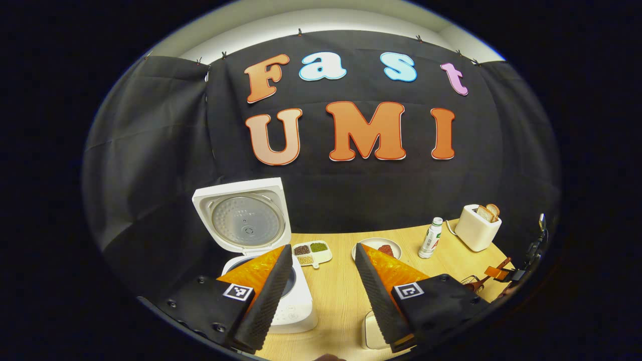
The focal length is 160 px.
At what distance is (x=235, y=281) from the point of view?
0.077 metres

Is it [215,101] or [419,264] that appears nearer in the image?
[419,264]

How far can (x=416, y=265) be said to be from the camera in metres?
0.444

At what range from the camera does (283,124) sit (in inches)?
28.05

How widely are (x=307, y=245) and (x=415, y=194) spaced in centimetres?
59.2

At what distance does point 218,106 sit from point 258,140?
1.384 ft

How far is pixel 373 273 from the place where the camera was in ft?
0.299

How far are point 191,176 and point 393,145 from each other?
103.7cm

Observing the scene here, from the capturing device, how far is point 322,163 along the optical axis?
0.736 metres

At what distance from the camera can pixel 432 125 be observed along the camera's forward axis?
22.12 inches

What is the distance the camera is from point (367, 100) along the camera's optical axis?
59.0 cm

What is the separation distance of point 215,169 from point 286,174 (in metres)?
0.523

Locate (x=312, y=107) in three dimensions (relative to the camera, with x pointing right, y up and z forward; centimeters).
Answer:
(-3.7, 39.4, 65.3)

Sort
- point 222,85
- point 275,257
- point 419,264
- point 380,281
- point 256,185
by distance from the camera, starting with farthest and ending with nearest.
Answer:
point 222,85, point 419,264, point 256,185, point 275,257, point 380,281

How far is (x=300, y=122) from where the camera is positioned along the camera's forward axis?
0.688 meters

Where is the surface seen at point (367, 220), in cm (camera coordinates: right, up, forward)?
(24.9, -22.3, 80.3)

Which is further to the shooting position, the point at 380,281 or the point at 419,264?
the point at 419,264

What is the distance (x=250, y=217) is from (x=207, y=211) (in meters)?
0.116

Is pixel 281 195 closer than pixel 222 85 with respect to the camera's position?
Yes

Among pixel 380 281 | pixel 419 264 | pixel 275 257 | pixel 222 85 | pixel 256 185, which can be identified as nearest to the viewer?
pixel 380 281

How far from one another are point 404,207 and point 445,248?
1.088 feet

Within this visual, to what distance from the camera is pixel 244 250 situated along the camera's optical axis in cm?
41.2

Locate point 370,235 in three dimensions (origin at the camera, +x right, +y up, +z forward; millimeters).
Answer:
(241, -285, 708)
